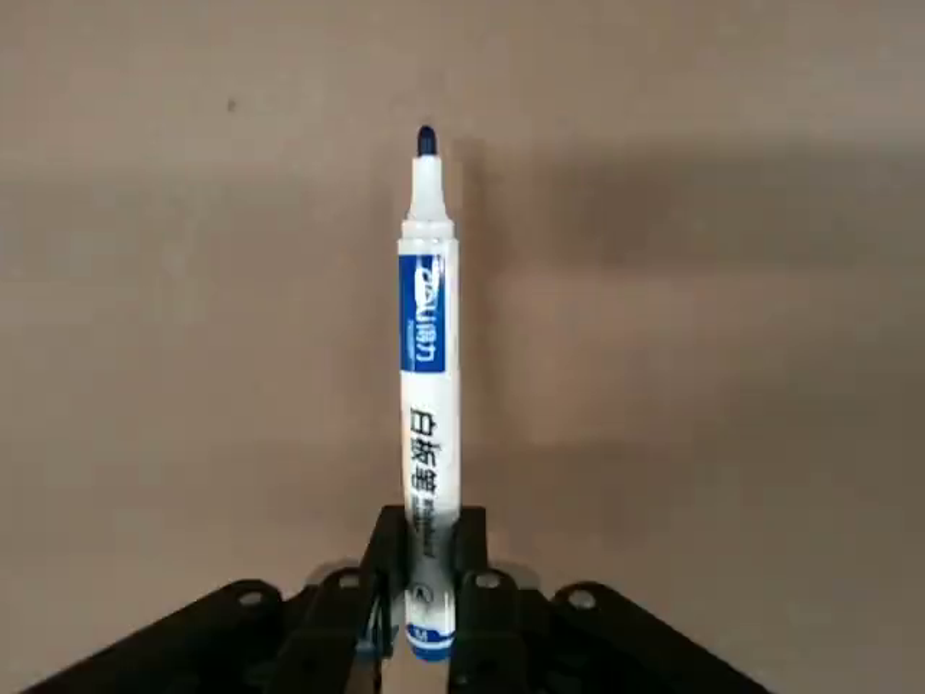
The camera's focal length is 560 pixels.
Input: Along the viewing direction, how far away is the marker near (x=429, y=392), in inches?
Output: 5.3 inches, roughly.
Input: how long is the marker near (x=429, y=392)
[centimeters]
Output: Roughly 13.3 centimeters at its longest.
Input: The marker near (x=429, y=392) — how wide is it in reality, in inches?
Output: Looks like 0.6 inches.
